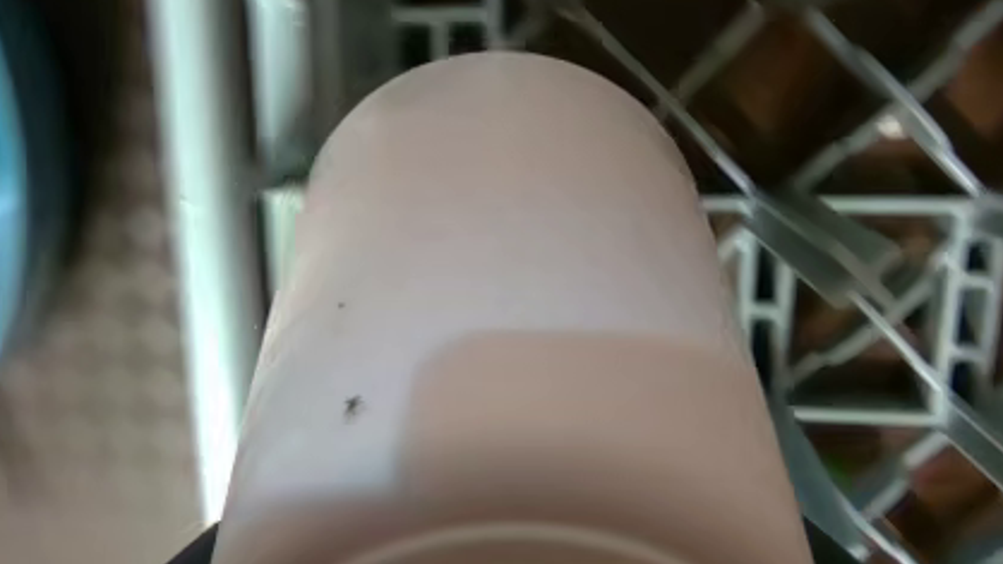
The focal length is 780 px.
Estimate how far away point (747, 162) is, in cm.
20.1
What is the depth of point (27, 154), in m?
0.188
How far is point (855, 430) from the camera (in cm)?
21.3
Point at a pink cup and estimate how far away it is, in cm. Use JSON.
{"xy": [512, 397], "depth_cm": 6.5}
